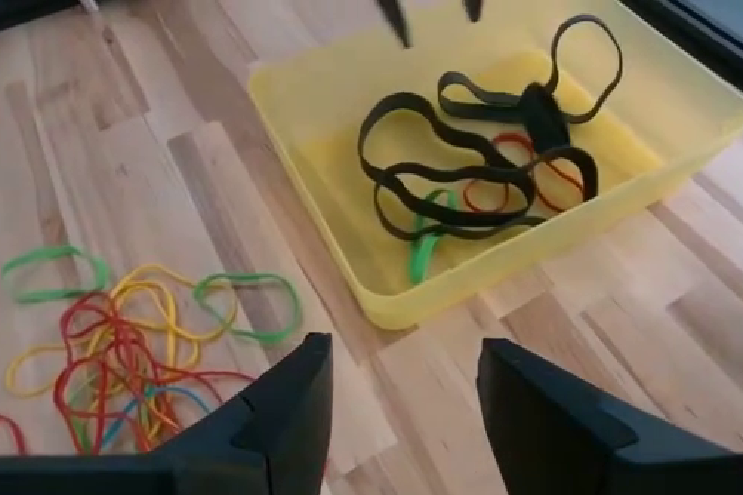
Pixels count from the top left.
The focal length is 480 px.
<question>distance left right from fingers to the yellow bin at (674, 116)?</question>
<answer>198 mm right</answer>
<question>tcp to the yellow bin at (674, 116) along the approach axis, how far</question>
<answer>243 mm</answer>
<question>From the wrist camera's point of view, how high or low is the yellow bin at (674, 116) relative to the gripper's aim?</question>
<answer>39 mm up</answer>
